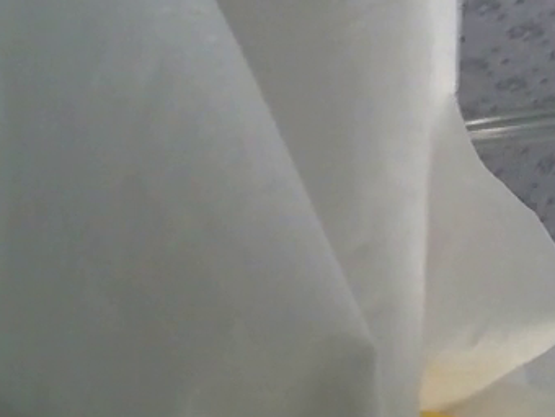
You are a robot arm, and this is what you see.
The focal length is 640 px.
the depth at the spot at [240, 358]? 0.070 metres
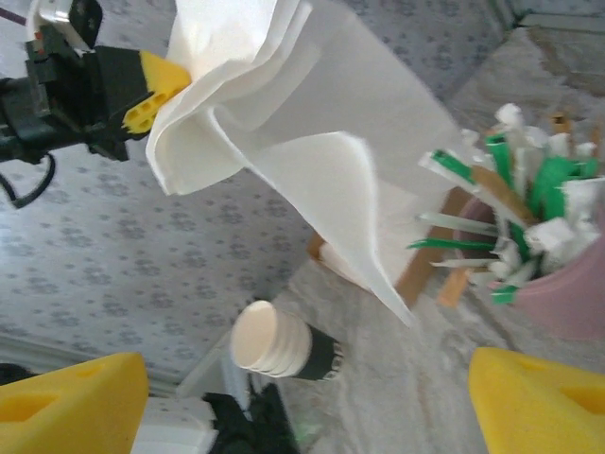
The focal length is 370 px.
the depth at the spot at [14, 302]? 0.646 metres
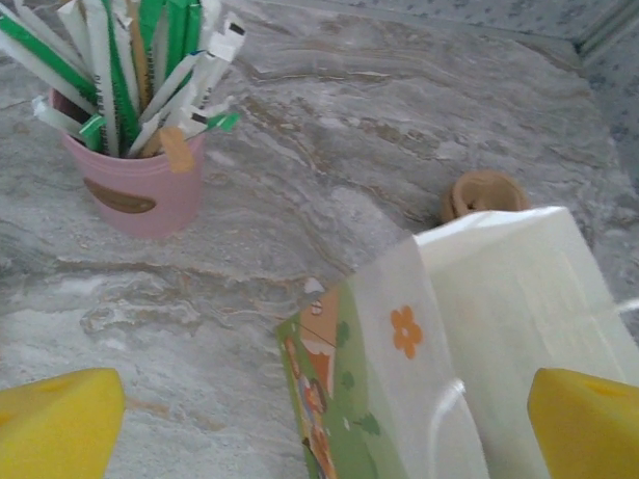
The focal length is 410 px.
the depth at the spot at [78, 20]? 0.248 metres
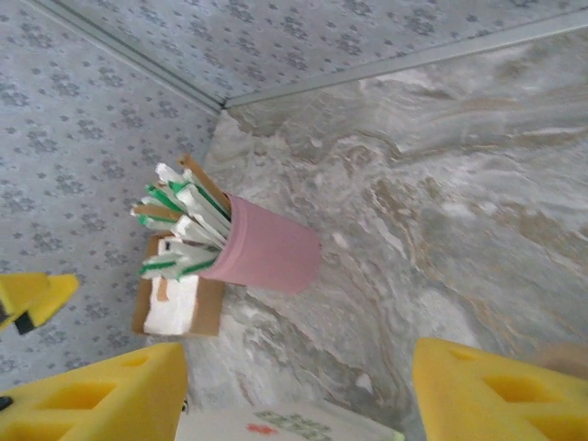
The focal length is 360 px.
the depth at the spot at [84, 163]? 0.707 metres
